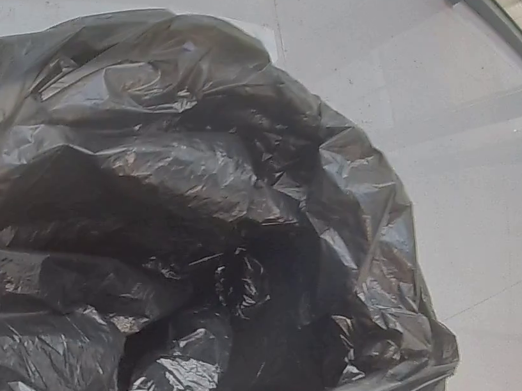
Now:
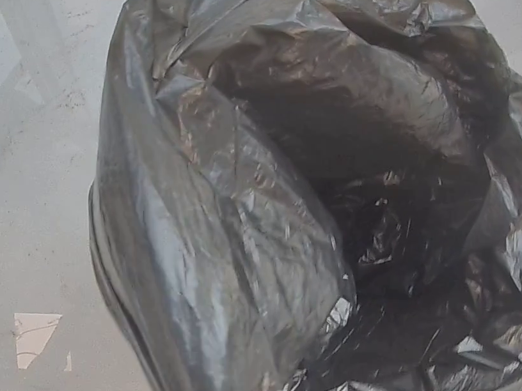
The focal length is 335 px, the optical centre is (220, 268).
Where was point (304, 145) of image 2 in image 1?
[102, 254]
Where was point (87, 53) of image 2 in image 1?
out of view
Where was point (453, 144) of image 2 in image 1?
[263, 209]
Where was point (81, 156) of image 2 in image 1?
out of view
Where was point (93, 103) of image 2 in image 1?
out of view
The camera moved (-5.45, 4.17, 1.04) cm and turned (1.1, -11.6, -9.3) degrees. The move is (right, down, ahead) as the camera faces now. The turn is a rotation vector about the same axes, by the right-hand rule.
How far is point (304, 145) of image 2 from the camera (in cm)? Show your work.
Same point in image 1: (102, 254)
Lens distortion: too large to triangulate
Depth by eye: about 13.1 cm
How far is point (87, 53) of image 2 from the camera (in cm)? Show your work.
Same point in image 1: out of view, so can't triangulate
Depth by eye: about 30.2 cm
